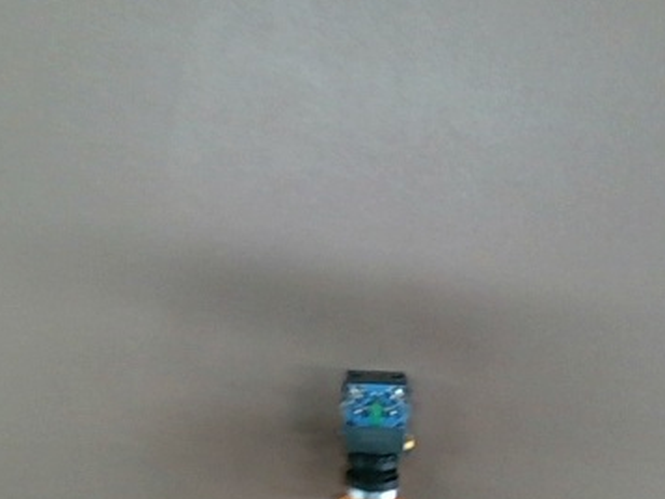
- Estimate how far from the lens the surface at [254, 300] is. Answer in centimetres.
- It's about 39.5 centimetres away.
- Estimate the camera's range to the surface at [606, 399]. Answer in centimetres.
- I'd estimate 39.7 centimetres.
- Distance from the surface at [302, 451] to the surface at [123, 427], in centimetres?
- It's about 10.4 centimetres.
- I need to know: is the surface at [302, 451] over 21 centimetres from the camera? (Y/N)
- Y
